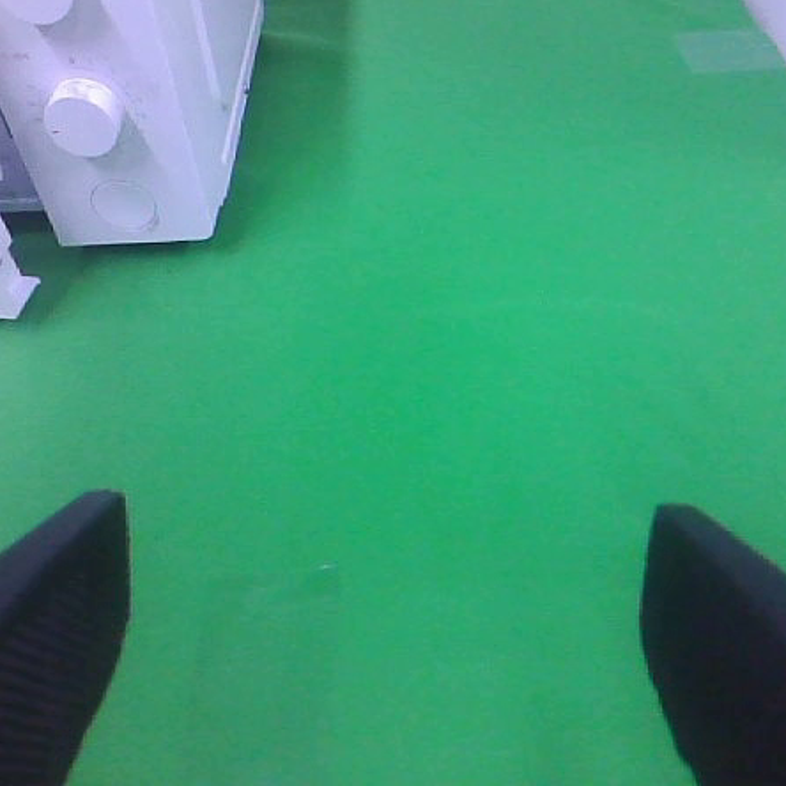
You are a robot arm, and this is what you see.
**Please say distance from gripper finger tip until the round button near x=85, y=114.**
379 mm

